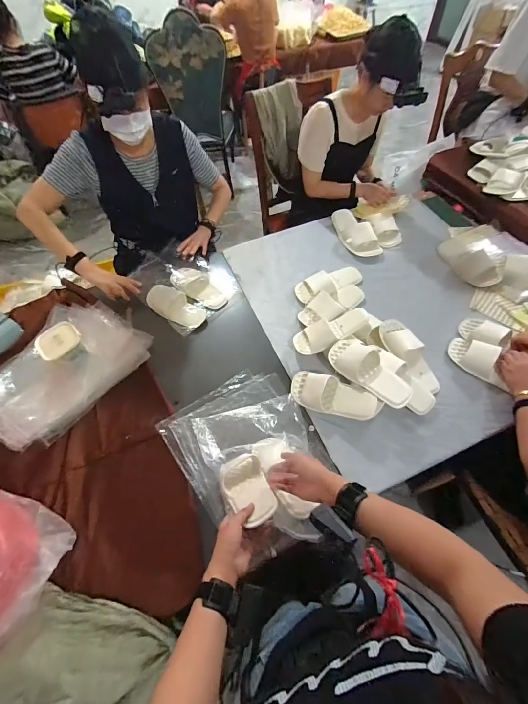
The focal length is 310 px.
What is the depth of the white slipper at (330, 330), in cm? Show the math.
Edge pixels: (295, 349), (366, 311)
Actual span parallel to the image plane ≈ 23.3 cm
Span in pixels = √((366 − 295)² + (349 − 311)²) = 81 px
Depth = focal length × actual span / span in pixels = 310 × 23.3 / 81 = 89.2 cm
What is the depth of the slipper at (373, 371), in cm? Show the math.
Edge pixels: (332, 346), (411, 397)
Actual span parallel to the image plane ≈ 24.4 cm
Span in pixels = √((411 − 332)² + (397 − 346)²) = 94 px
Depth = focal length × actual span / span in pixels = 310 × 24.4 / 94 = 80.5 cm
